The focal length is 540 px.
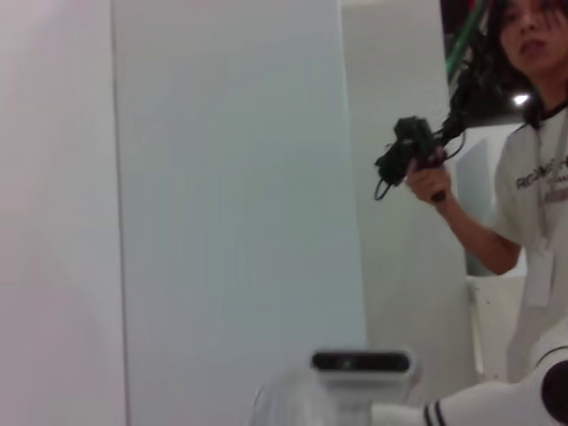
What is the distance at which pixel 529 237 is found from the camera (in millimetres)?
1163

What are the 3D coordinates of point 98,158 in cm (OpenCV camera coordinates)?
(-28.4, -9.2, 86.0)

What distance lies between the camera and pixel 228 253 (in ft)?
2.879

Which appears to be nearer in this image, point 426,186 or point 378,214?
point 426,186

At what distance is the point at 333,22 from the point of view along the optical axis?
2.991 feet

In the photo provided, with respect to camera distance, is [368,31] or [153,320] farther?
[368,31]

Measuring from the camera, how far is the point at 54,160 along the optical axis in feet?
2.435

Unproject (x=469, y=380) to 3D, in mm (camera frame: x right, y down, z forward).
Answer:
(644, 556, 1843)

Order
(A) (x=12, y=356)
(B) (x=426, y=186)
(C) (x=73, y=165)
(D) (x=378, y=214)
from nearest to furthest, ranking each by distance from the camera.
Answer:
(A) (x=12, y=356) < (C) (x=73, y=165) < (B) (x=426, y=186) < (D) (x=378, y=214)

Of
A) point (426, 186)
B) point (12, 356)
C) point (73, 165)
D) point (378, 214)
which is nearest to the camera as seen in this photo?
point (12, 356)

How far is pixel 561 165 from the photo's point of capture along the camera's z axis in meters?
1.091

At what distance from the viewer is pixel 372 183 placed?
1.988m

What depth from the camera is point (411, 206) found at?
6.393ft

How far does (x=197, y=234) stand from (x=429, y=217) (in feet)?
4.078

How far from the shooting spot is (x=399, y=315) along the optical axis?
1.899 metres

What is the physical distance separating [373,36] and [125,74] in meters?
1.340

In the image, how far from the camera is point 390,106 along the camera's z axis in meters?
2.007

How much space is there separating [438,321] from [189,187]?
127.5 centimetres

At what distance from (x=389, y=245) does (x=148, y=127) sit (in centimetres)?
122.2

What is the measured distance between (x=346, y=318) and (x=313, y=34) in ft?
1.551

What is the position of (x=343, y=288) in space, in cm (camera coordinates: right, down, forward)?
(10.3, 11.5, 85.0)

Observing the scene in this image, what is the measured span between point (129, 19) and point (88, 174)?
0.310 m

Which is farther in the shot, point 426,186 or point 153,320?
point 426,186
